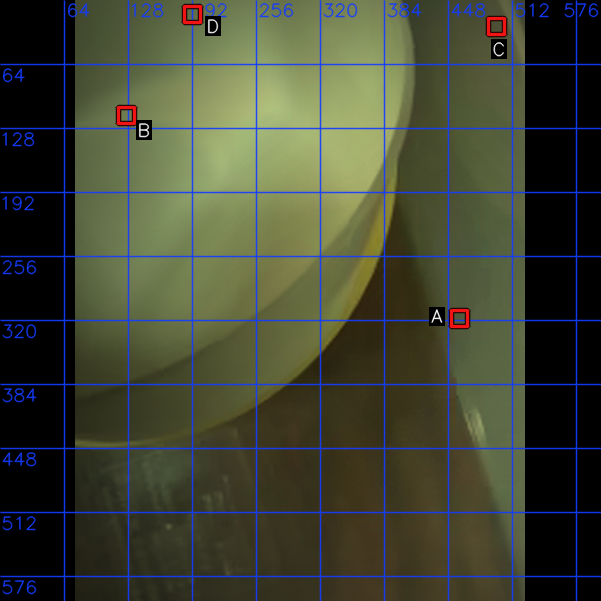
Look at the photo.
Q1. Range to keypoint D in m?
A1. 0.169

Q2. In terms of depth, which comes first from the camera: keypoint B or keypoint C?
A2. keypoint B

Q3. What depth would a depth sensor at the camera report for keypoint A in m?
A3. 0.199

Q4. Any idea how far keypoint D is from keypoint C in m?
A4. 0.090

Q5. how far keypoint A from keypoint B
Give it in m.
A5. 0.100

